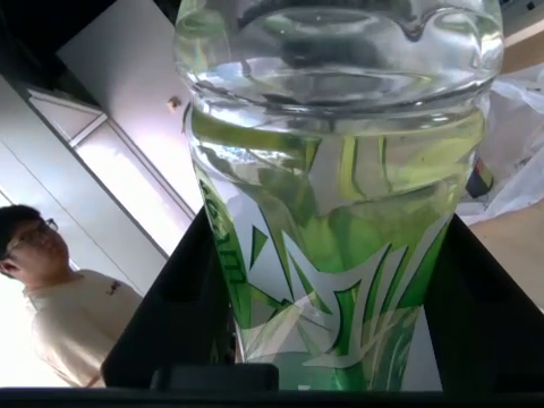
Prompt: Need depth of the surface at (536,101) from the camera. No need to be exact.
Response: Estimated at 56 centimeters.

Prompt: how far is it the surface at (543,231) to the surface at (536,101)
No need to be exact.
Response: It comes to 23 centimeters.

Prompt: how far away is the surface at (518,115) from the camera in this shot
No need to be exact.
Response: Roughly 66 centimeters from the viewpoint.

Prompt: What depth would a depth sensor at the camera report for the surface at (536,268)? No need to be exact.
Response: It's about 42 centimeters away.

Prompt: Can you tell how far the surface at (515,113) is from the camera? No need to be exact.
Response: Depth: 66 centimeters.

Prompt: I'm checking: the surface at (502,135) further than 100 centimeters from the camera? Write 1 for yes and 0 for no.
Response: 0

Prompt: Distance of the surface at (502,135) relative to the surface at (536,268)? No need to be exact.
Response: It comes to 36 centimeters.

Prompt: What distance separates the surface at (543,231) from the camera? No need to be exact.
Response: 46 centimeters.

